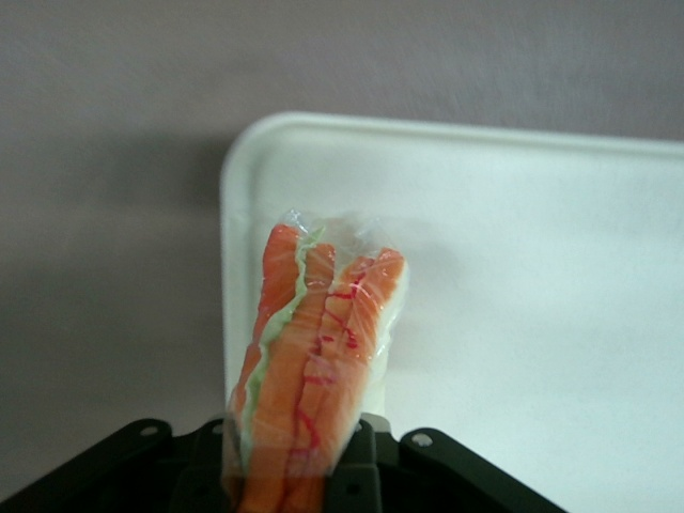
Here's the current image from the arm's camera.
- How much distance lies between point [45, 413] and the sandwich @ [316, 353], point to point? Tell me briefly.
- Point [45, 413] and the sandwich @ [316, 353] are 8.7 in apart.
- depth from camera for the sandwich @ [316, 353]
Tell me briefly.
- The camera is separated from the sandwich @ [316, 353] by 4.6 in.
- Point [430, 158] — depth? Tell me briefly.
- In camera coordinates, point [430, 158] has a depth of 7.4 in.
